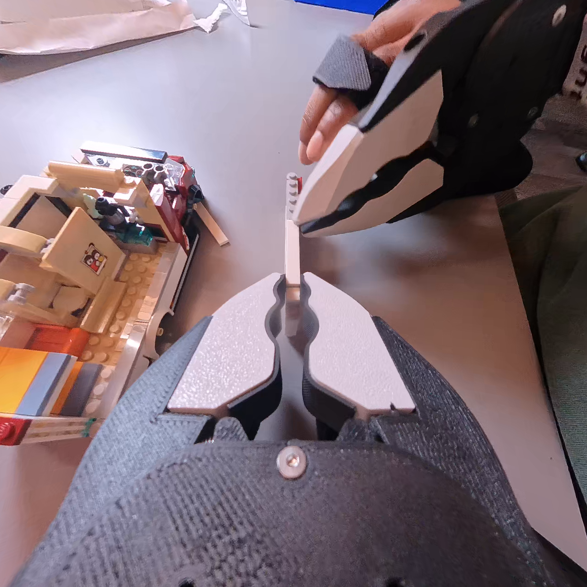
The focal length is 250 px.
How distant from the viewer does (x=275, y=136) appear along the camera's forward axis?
0.261 meters

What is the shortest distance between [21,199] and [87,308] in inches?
2.36

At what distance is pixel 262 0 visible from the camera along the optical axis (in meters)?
0.423

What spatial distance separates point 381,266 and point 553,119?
2705 mm

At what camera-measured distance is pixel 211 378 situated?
7.1 cm

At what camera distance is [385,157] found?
0.127 meters

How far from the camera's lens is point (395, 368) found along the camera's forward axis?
75mm

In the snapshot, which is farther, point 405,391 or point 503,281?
point 503,281

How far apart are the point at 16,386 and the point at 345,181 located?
17.1 cm

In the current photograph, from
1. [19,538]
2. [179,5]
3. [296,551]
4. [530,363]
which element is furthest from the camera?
[179,5]

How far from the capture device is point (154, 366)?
7.4cm

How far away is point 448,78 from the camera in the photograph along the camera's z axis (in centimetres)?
11.1

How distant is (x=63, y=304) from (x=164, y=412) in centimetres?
12.5

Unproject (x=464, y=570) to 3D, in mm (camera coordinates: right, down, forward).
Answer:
(26, 42, 38)

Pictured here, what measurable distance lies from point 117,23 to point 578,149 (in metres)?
2.594

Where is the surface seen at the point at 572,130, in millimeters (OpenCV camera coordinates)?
(1979, -1158, 1745)

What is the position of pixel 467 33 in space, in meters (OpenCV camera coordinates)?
(0.071, -0.107, 0.101)

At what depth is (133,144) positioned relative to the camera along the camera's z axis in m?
0.240

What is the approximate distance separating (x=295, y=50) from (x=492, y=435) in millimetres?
492

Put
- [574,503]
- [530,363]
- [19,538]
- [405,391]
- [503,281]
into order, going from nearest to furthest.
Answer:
1. [405,391]
2. [19,538]
3. [574,503]
4. [530,363]
5. [503,281]

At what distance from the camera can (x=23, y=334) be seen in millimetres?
125

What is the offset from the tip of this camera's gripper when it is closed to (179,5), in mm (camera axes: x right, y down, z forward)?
(-159, -395, 201)

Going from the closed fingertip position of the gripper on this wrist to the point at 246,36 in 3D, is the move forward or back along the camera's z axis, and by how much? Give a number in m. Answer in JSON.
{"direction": "forward", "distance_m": 0.214}

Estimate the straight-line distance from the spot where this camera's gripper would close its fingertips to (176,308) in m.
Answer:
0.086

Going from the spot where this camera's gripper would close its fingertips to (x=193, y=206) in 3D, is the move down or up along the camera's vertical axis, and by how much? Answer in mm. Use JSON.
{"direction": "up", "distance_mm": 59}

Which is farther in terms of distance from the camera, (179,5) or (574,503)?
(179,5)

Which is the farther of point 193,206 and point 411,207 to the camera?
point 193,206
